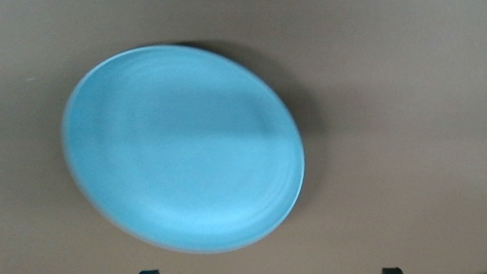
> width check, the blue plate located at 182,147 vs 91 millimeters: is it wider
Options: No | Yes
Yes
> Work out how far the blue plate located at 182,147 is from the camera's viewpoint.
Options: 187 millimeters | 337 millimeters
337 millimeters
